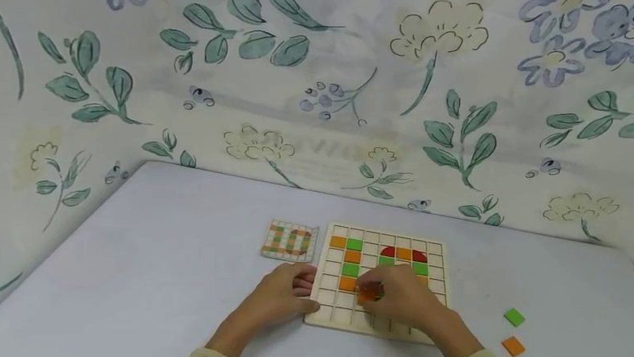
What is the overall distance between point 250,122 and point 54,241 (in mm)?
340

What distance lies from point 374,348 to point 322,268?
158 mm

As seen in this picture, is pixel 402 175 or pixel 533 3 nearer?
pixel 533 3

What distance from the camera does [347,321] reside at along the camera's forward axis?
578 millimetres

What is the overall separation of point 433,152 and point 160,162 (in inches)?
20.63

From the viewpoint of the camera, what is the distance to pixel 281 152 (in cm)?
73.6

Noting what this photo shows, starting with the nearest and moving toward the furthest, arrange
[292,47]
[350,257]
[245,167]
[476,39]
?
[476,39] → [292,47] → [350,257] → [245,167]

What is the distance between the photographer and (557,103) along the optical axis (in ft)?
1.855

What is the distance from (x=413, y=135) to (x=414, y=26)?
19.9 cm

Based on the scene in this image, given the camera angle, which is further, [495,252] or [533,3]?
[495,252]

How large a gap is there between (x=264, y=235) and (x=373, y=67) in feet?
1.161

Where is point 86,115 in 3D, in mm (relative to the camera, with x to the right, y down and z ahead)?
(-339, -105, 636)

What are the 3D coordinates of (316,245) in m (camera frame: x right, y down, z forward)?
(0.000, 0.127, 0.682)

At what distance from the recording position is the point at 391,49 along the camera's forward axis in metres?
0.555

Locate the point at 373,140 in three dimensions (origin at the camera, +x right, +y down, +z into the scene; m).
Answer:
(0.099, -0.073, 0.681)

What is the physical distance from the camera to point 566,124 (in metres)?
0.585

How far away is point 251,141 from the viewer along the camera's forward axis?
73.3 cm

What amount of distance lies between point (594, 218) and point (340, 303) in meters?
0.519

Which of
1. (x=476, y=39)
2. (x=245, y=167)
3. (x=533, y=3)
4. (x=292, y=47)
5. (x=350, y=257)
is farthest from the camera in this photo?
(x=245, y=167)

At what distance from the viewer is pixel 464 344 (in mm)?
452

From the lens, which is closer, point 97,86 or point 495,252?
point 97,86

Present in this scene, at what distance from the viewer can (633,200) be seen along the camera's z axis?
0.642 metres

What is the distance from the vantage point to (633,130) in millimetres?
553
